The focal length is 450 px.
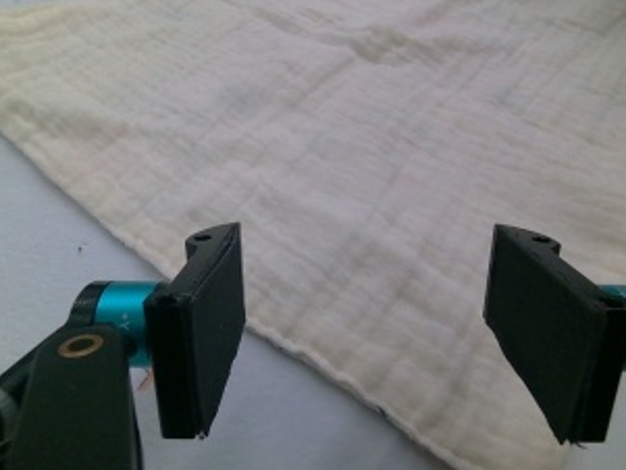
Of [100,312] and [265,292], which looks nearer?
[100,312]

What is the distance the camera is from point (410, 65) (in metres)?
0.22

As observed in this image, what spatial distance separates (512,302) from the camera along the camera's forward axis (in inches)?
3.57

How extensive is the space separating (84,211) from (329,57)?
0.442ft

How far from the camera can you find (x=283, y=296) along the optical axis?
0.490 ft

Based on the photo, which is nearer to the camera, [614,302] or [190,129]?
[614,302]

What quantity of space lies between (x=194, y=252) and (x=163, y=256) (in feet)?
0.24

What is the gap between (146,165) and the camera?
18.4 cm

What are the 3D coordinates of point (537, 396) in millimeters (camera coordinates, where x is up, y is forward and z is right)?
(-29, 81, 41)

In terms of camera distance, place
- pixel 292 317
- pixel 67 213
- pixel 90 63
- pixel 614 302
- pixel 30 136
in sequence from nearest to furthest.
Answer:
1. pixel 614 302
2. pixel 292 317
3. pixel 67 213
4. pixel 30 136
5. pixel 90 63

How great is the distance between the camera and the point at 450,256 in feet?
0.52

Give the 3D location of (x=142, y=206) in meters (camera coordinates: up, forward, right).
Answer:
(0.011, 0.171, -0.064)

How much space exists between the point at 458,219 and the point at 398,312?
0.150 feet

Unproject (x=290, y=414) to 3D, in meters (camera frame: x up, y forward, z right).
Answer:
(-0.051, 0.128, -0.006)

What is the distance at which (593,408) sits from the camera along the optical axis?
0.227ft

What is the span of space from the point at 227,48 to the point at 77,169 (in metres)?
0.10

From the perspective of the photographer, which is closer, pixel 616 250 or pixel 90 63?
pixel 616 250

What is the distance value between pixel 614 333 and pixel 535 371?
1.9cm

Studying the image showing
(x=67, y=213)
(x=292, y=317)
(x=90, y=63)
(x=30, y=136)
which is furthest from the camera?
(x=90, y=63)

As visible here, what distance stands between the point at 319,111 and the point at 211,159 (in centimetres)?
5.3

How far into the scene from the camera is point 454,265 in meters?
0.15

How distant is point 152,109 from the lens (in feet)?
0.67

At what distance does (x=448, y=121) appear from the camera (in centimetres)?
19.7
